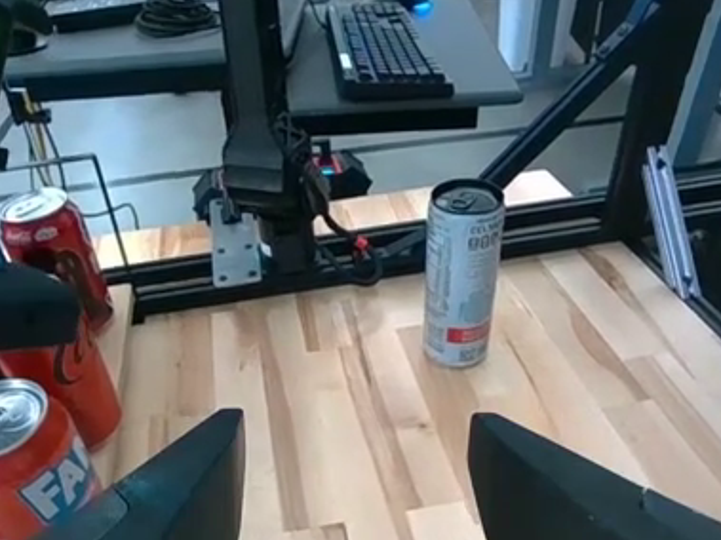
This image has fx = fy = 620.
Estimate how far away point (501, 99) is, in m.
0.868
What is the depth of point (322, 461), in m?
0.478
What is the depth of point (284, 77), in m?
0.529
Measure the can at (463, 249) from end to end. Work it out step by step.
Real span ≈ 15.8 cm
Edges: (459, 366), (466, 180)
Span in pixels = √((466 − 459)² + (366 − 180)²) = 186 px
